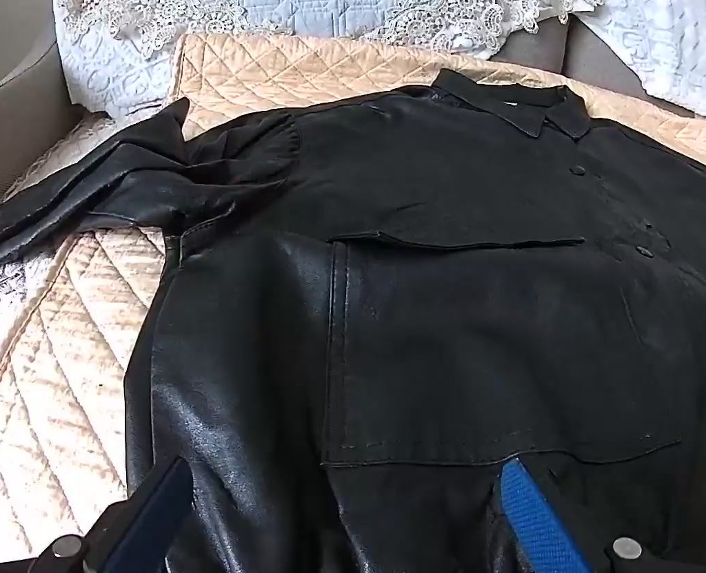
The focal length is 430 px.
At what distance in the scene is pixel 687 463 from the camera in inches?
5.43

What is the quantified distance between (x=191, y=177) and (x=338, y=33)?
1.022ft

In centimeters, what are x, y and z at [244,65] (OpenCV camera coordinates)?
(-12.2, -26.1, 43.4)

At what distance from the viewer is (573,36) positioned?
484 mm

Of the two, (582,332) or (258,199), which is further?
(258,199)

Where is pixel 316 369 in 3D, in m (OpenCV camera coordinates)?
(-0.016, 0.036, 0.180)

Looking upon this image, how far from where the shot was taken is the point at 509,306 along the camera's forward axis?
20.6 cm

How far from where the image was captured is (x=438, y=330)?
0.640ft

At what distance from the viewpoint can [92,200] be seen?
243 mm

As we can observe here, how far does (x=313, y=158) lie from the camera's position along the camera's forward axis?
0.332 meters

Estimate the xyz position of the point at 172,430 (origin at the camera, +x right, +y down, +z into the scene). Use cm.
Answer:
(-7.0, 5.4, 14.7)

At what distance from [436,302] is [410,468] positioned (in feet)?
0.284

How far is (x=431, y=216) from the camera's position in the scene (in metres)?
0.292

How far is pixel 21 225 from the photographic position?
0.246m

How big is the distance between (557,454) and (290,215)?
0.198 m

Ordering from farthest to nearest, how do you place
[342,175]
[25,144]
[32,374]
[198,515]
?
[25,144] > [342,175] > [32,374] > [198,515]

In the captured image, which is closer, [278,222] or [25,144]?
[278,222]

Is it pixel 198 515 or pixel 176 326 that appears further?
pixel 176 326

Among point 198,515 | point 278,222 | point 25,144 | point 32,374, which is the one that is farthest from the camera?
point 25,144

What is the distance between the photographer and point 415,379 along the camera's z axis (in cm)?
17.7

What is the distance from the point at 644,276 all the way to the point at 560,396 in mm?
124

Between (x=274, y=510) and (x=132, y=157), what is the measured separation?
238 millimetres

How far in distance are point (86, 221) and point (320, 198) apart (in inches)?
6.44
